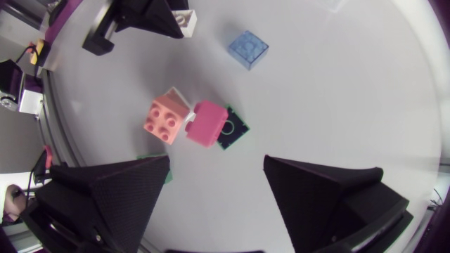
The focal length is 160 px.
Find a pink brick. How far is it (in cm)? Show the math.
Pixel: (204, 128)
Endpoints: (197, 142), (214, 104)
Size in pixels = √((214 − 197)² + (142 − 104)²) = 42 px
True size ≈ 3.0 cm
Distance = focal length × true size ÷ size in pixels = 160 × 3.0 ÷ 42 = 11.4 cm
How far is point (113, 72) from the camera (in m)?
0.19
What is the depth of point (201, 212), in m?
0.16
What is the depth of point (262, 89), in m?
0.17
